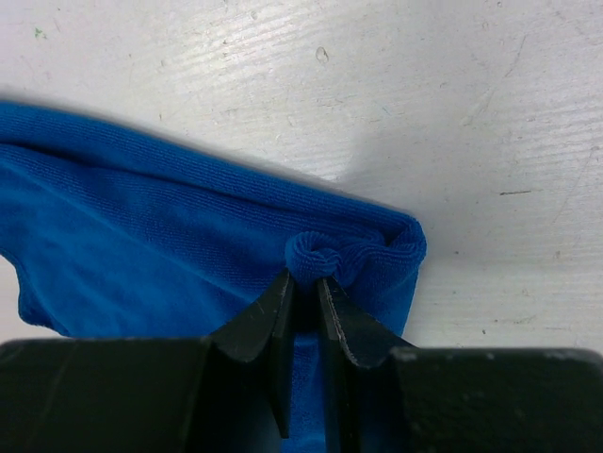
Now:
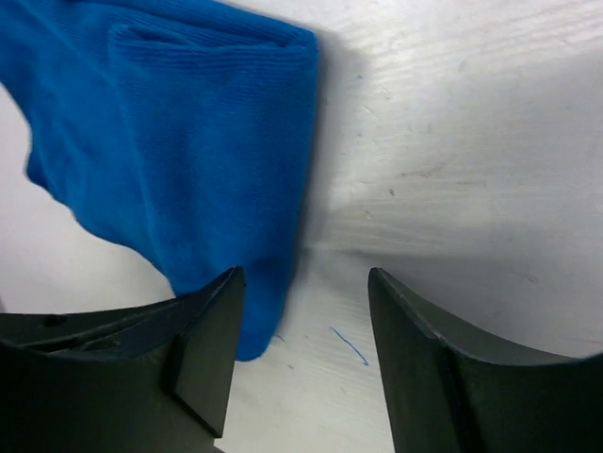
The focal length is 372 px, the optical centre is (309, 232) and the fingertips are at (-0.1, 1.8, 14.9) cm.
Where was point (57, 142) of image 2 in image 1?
[68, 286]
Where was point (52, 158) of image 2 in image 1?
[61, 301]
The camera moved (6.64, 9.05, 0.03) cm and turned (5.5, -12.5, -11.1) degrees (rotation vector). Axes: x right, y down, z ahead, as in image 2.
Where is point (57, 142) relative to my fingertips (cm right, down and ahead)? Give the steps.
In image 1: (68, 286)
Lens distortion: small
Without the rotation = (68, 286) rotated by (-5.5, 12.5, 11.1) degrees = (160, 279)
Parallax in y = 279 − 142 = 137 px
Pixels from centre = 279 − 232 = 47 px
Depth = (focal length × move down − pixels from centre × move ahead) ÷ parallax = (372 × 9.05 − 47 × 0.03) ÷ 137 = (3366.6 − 1.41) ÷ 137 = 3365.19 ÷ 137 = 24.6 cm
Right of the camera ≈ -16.9 cm
Down from the camera ≈ -6.1 cm
From the fingertips = (right, down, depth) − fingertips = (-16.9, -6.1, 24.6) − (-0.1, 1.8, 14.9) = (-16.8, -7.9, 9.7) cm
Is that point where the fingertips would close? no
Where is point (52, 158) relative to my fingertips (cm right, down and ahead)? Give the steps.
In image 1: (61, 301)
Lens distortion: small
Without the rotation = (61, 301) rotated by (-5.5, 12.5, 11.1) degrees = (151, 291)
Parallax in y = 291 − 158 = 133 px
Pixels from centre = 291 − 232 = 59 px
Depth = (focal length × move down − pixels from centre × move ahead) ÷ parallax = (372 × 9.05 − 59 × 0.03) ÷ 133 = (3366.6 − 1.77) ÷ 133 = 3364.83 ÷ 133 = 25.3 cm
Right of the camera ≈ -17.7 cm
Down from the camera ≈ -5.1 cm
From the fingertips = (right, down, depth) − fingertips = (-17.7, -5.1, 25.3) − (-0.1, 1.8, 14.9) = (-17.6, -6.9, 10.4) cm
Is that point where the fingertips would close? no
